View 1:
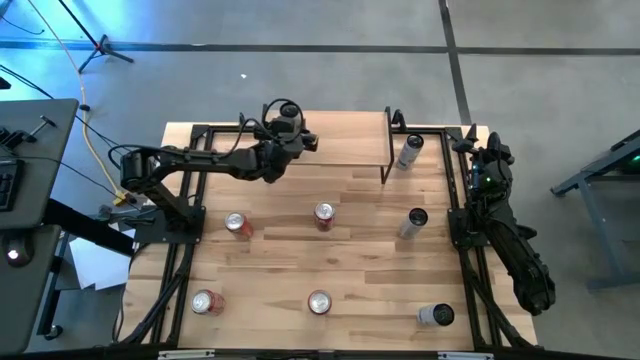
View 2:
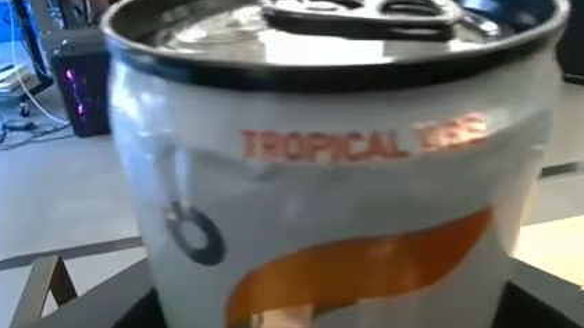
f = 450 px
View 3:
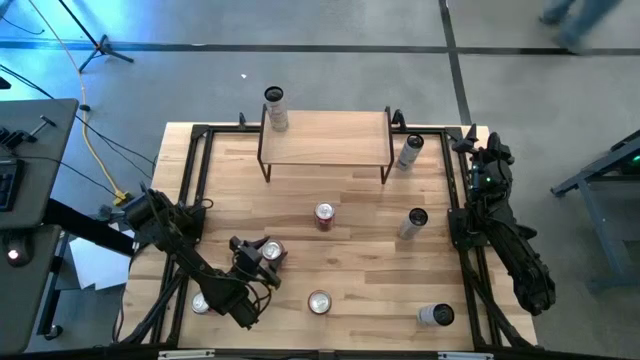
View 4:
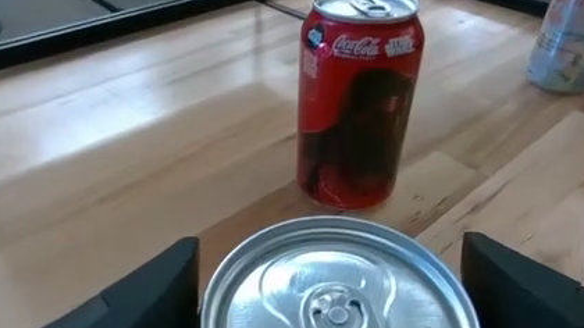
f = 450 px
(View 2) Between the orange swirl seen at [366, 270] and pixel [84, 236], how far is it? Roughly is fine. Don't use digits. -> seven feet
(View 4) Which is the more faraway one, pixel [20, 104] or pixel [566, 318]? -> pixel [20, 104]
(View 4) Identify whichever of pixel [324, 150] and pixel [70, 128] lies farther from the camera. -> pixel [70, 128]
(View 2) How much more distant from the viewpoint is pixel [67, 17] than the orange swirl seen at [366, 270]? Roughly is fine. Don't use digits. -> nine feet
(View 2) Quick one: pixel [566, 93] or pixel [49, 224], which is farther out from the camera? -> pixel [566, 93]
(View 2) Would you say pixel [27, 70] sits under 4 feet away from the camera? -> no
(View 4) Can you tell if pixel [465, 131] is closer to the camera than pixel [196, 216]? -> no
